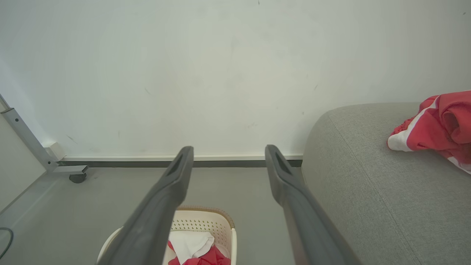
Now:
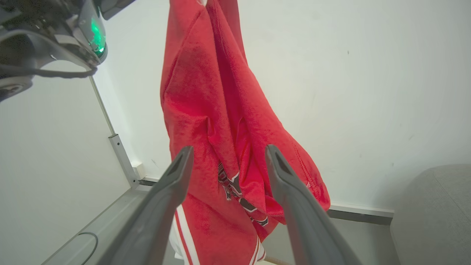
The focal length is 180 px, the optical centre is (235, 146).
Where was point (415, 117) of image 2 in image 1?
[317, 69]
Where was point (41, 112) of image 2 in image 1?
out of view
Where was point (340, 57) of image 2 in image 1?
[252, 9]
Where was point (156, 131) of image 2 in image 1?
[64, 100]
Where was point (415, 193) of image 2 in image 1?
[315, 133]
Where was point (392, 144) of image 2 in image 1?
[301, 95]
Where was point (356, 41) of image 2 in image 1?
out of view
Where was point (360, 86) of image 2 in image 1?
[271, 39]
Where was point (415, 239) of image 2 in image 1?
[314, 168]
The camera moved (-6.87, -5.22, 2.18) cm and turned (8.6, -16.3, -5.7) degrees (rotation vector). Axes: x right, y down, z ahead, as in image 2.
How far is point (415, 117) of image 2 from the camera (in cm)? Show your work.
Match in image 1: (317, 69)
Lens distortion: too large to triangulate
Depth ≈ 49.3 cm
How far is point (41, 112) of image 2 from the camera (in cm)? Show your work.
Match in image 1: out of view, so can't triangulate
Depth ≈ 64.0 cm
